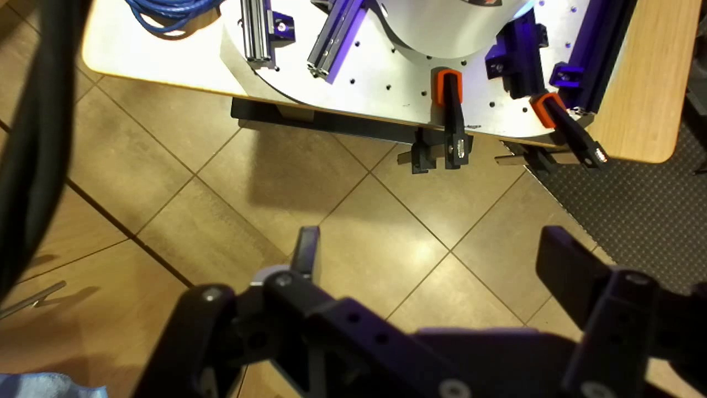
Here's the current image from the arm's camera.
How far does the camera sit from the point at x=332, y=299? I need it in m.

0.103 m

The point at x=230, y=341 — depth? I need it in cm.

10.8 cm

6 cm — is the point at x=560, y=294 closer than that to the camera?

No

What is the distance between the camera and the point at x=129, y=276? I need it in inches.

35.5 in

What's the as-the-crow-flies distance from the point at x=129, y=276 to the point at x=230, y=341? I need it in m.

0.932 m

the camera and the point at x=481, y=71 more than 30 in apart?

No

